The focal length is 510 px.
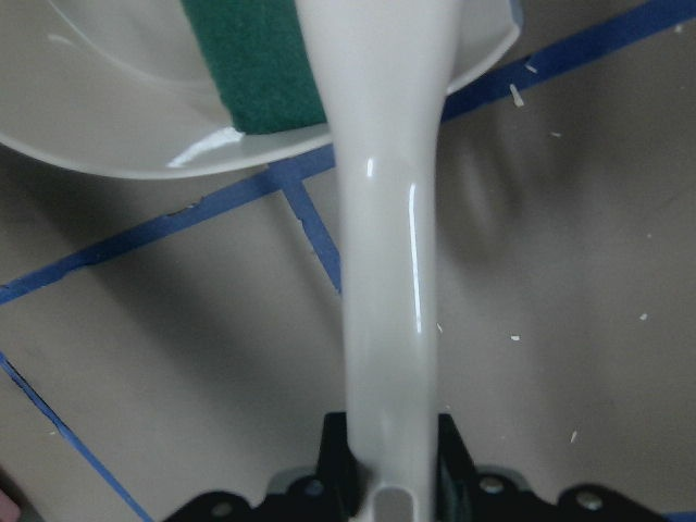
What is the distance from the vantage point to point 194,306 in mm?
254

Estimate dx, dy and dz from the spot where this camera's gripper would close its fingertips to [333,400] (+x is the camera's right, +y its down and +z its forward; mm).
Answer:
(-21, 15, 105)

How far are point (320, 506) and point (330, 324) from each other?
0.14 m

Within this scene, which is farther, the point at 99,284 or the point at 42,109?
the point at 99,284

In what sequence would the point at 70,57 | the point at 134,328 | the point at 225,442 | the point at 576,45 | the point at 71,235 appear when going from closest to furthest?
the point at 576,45 → the point at 70,57 → the point at 71,235 → the point at 134,328 → the point at 225,442

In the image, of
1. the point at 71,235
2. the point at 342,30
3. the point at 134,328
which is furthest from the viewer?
the point at 134,328

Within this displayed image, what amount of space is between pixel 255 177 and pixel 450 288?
0.311ft

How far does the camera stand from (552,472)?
25.5cm

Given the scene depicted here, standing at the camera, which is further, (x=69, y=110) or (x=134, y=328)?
(x=134, y=328)

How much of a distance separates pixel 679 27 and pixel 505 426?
0.594 feet

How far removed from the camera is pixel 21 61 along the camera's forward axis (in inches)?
6.67

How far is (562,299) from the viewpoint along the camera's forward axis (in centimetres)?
20.6

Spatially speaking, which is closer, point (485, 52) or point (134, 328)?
point (485, 52)

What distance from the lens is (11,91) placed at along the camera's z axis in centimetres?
15.9

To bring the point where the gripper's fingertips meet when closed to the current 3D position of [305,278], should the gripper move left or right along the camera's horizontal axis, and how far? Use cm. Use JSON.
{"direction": "left", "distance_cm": 3.2}

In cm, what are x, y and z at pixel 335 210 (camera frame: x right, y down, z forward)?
(-0.6, -2.2, 20.9)

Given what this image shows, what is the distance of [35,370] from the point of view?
31.2cm

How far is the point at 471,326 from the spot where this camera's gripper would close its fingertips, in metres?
0.08

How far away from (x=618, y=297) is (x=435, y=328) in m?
0.11

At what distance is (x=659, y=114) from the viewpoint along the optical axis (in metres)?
0.16

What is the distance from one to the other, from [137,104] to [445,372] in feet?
0.57

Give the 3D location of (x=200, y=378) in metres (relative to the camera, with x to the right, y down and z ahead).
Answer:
(-0.083, 0.064, 0.280)

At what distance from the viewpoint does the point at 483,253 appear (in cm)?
20.4

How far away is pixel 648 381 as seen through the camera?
21.6 centimetres

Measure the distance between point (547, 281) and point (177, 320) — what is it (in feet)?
0.59

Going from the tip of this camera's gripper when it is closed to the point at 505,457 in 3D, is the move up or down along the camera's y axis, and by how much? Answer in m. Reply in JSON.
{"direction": "down", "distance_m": 0.042}

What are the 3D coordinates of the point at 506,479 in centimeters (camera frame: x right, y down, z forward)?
(3.6, 4.9, 11.4)
